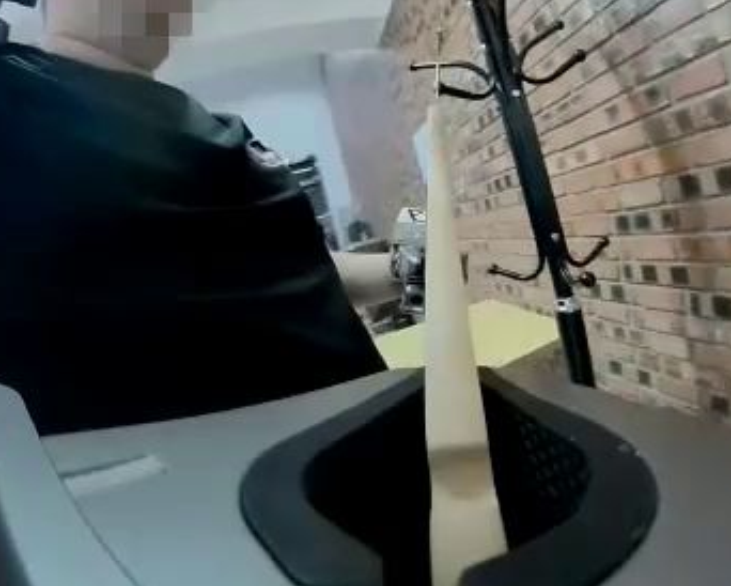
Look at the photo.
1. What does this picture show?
A tilted indoor view of a person in a dark shirt beside a black coat rack and a brick wall, with a long pale strip rising from a dark-rimmed opening in a grey surface in front.
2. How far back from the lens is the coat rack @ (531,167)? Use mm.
431 mm.
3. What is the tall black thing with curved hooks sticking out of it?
A coat rack
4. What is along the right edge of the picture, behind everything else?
A brick wall
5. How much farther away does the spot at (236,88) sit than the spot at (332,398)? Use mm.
3432 mm.
